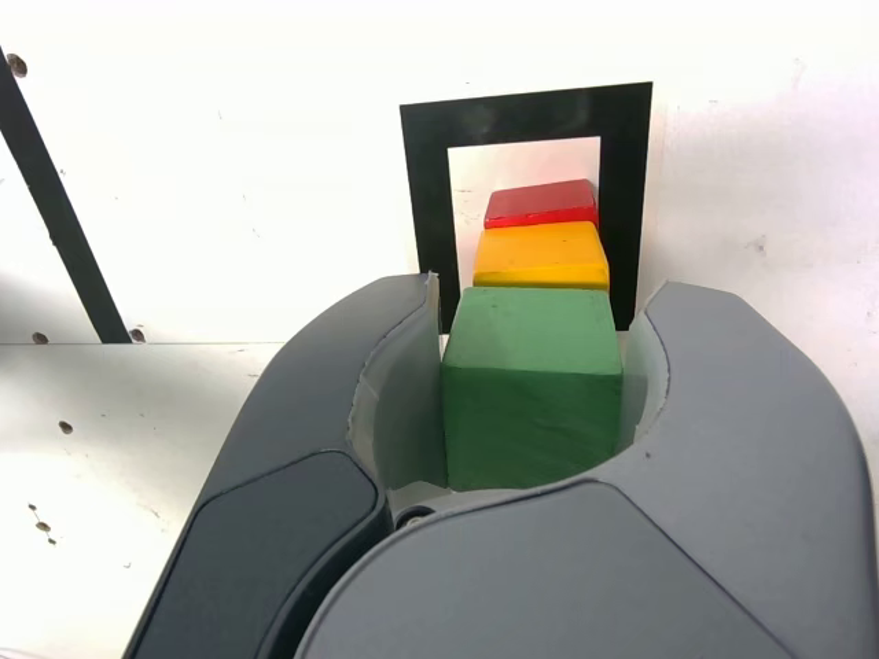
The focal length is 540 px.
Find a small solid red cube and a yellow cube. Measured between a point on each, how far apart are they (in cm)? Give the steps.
Small solid red cube: pixel (569, 199), depth ≈ 19.8 cm
Yellow cube: pixel (559, 254), depth ≈ 16.5 cm
Gap in the image plane ≈ 2.7 cm
Depth gap = 19.8 - 16.5 = 3.3 cm
Distance = √(gap in the image plane² + depth gap²) = √(2.7² + 3.3²) = 4.3 cm
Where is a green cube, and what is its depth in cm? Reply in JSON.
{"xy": [532, 371], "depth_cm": 11.7}
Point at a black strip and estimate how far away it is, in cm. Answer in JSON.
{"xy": [77, 267], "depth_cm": 27.9}
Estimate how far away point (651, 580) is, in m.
0.052
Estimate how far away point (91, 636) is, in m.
0.471
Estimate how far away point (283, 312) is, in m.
0.273
